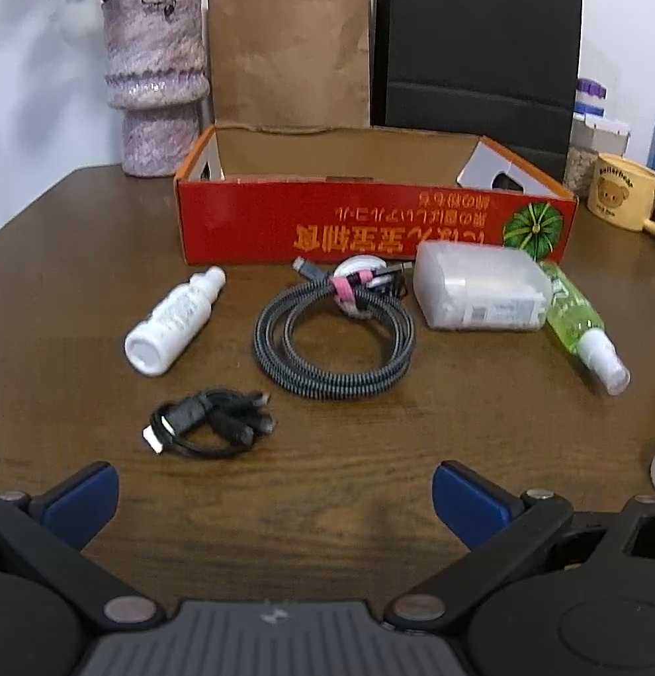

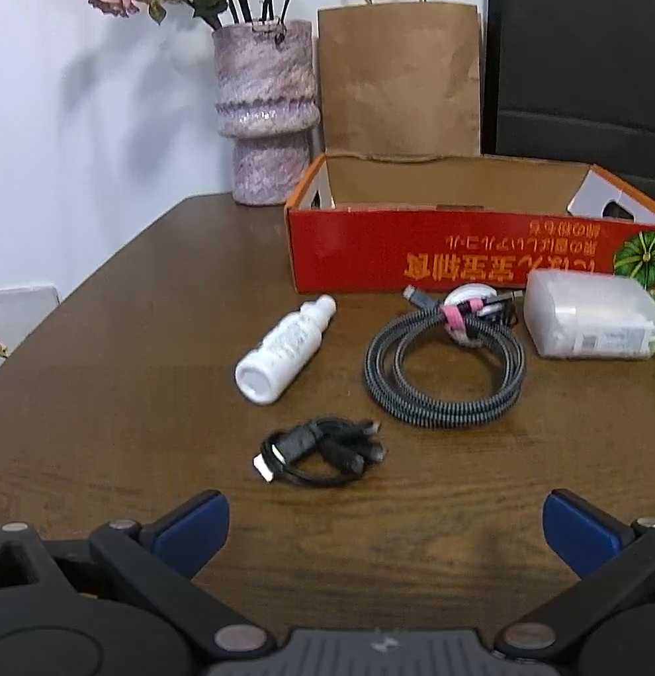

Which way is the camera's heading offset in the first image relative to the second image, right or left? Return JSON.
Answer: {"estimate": "right"}
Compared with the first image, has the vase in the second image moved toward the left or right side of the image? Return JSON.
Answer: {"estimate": "right"}
